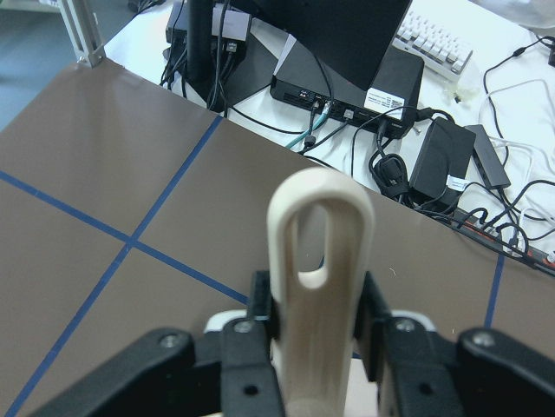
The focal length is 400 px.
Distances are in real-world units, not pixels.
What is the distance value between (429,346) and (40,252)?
1.726 feet

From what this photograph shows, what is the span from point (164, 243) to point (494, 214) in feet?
1.824

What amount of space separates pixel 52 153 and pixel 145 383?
57.2 centimetres

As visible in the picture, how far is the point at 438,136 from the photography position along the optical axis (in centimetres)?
74.2

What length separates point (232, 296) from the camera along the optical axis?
1.694ft

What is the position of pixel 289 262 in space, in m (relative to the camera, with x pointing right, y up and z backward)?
(0.003, -0.018, -0.133)

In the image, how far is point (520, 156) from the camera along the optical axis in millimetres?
777

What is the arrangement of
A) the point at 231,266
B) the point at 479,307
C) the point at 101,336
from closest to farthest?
the point at 101,336
the point at 231,266
the point at 479,307

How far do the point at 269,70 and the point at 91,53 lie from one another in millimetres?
308

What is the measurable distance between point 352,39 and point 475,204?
1.209 feet

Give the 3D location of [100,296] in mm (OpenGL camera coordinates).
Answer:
(-220, -108, -488)

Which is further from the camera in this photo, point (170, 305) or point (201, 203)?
point (201, 203)

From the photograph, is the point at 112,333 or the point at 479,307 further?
the point at 479,307

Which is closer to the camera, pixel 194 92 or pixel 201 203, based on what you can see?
pixel 201 203

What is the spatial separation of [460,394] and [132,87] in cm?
65.8

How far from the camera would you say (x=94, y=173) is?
0.564 m

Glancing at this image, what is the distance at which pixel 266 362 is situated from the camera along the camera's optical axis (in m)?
0.093

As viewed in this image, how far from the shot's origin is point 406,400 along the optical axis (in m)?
0.079

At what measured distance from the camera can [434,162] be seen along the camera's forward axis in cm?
70.9

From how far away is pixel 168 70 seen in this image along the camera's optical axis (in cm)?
71.3

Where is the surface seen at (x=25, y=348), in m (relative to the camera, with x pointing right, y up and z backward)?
(-0.286, -0.158, -0.446)

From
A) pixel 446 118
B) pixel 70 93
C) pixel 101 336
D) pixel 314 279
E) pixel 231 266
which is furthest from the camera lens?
pixel 446 118

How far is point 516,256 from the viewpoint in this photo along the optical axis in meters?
0.627
